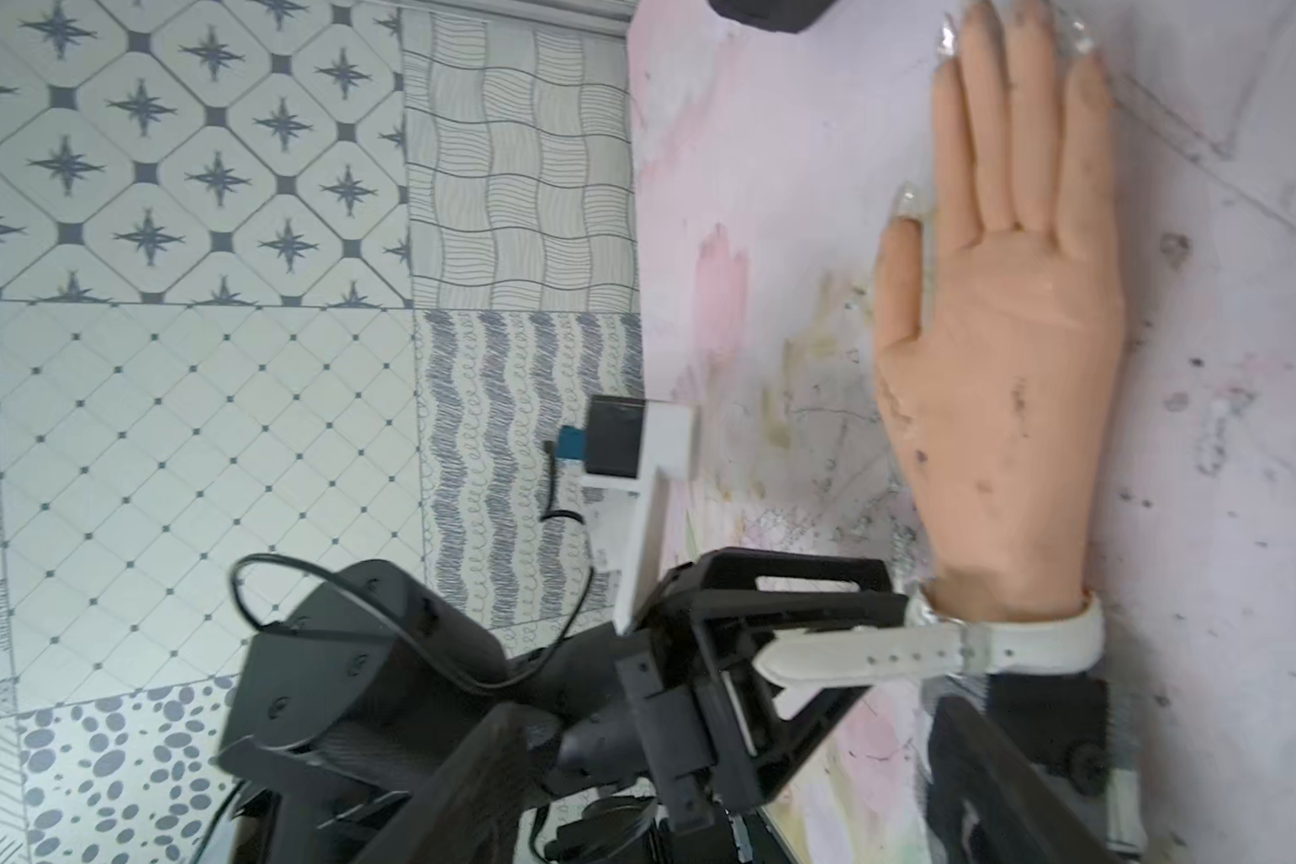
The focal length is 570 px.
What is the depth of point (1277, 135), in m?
0.14
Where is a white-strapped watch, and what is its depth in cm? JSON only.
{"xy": [939, 646], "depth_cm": 16.7}
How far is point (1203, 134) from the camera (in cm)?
15.2
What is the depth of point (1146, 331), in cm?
16.8
